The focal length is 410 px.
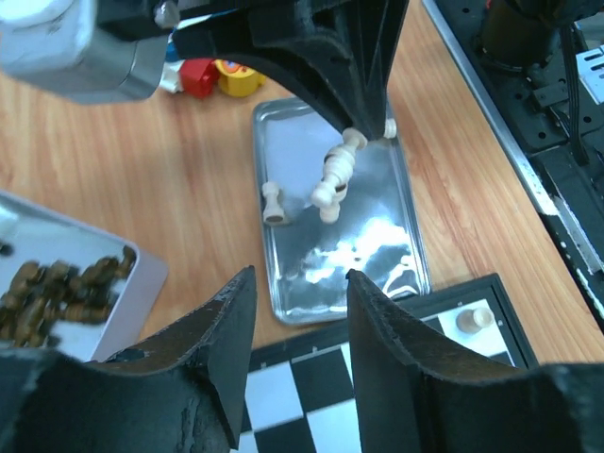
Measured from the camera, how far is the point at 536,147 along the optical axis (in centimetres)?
32.9

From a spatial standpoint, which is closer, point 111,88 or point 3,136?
point 111,88

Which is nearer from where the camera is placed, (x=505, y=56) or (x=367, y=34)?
(x=367, y=34)

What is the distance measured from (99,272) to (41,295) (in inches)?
2.02

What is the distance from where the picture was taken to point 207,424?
0.230ft

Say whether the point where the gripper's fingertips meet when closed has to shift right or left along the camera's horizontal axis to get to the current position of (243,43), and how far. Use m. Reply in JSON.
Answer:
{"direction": "left", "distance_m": 0.022}

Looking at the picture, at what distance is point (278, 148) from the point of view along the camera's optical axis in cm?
35.6

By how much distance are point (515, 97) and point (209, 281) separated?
0.982 feet

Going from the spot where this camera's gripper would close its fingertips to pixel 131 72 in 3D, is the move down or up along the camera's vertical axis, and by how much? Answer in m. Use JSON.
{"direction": "up", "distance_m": 0.057}

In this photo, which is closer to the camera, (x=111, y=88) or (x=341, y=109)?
(x=111, y=88)

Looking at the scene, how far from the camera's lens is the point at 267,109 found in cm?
36.7

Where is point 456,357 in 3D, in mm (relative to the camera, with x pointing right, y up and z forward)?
(28, -24, 75)

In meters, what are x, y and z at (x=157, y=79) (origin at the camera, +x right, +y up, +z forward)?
(-0.039, 0.039, 0.109)

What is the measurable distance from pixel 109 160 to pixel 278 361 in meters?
0.237

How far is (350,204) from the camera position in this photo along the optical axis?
0.334m

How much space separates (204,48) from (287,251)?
0.651 ft

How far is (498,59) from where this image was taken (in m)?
0.346

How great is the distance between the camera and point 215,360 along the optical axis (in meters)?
0.076

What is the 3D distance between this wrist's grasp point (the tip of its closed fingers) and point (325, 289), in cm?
16.7

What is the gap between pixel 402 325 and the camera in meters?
0.094

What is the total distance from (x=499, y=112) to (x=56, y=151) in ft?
1.316

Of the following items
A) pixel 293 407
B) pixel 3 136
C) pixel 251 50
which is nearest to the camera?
pixel 251 50

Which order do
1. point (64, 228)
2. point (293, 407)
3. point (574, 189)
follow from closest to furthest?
1. point (293, 407)
2. point (574, 189)
3. point (64, 228)

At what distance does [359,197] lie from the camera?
33.5cm

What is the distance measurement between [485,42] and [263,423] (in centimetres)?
35.0

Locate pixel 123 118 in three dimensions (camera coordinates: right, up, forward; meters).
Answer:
(-0.167, 0.101, 0.383)

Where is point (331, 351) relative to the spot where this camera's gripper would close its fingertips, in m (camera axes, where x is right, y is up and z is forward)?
(0.021, -0.068, 0.131)
